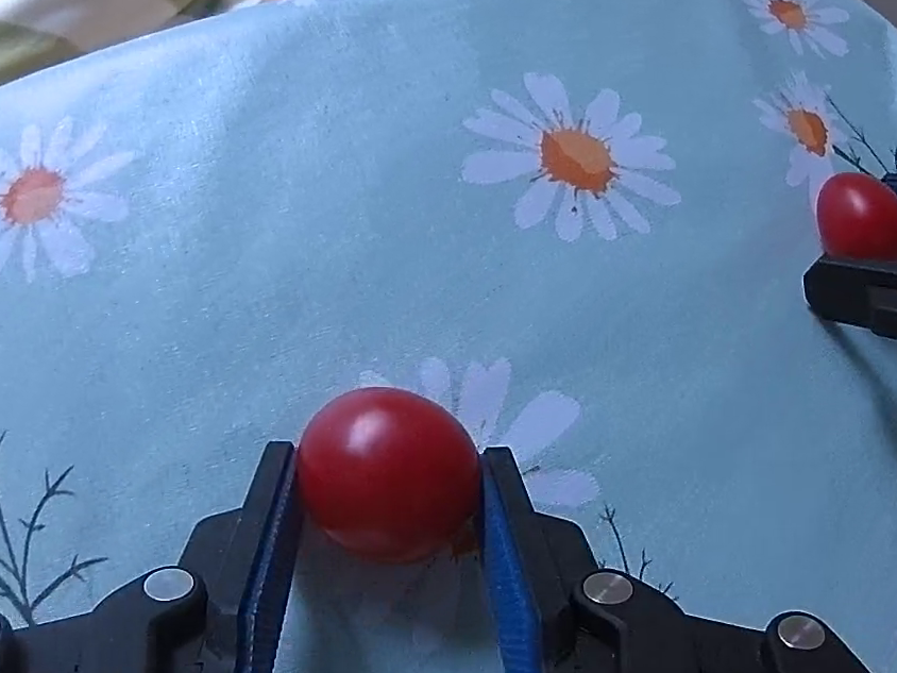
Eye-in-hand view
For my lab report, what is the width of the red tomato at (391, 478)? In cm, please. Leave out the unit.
3.2
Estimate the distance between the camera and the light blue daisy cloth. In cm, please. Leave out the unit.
13.6
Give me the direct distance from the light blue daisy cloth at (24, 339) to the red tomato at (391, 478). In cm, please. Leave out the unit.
9.4
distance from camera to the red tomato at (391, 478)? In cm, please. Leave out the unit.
10.4
